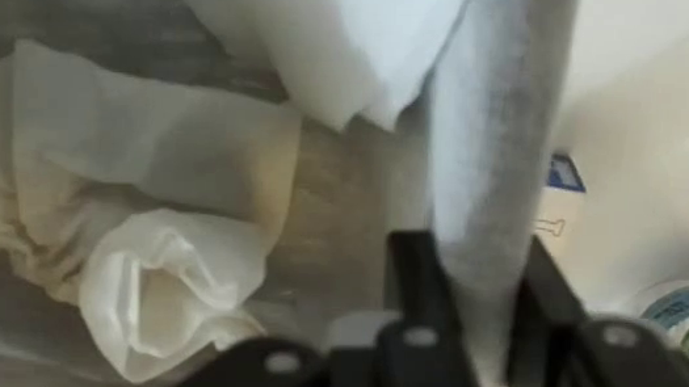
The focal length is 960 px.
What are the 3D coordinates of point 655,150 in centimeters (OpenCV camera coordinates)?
(11.4, -1.6, 36.4)

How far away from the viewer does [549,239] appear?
379 mm

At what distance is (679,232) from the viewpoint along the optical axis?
0.382m

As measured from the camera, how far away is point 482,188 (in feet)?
0.469

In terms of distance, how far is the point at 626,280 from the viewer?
1.299 ft

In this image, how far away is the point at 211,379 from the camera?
11.5 cm

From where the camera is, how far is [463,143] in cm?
14.2

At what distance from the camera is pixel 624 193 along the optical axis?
0.374m

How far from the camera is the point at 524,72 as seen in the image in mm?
134

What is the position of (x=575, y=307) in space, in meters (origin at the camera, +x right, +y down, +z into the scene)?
(0.033, 0.017, 0.142)

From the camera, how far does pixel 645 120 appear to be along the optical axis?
0.358 meters

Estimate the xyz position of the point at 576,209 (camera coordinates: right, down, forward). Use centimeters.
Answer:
(8.7, 0.6, 37.1)
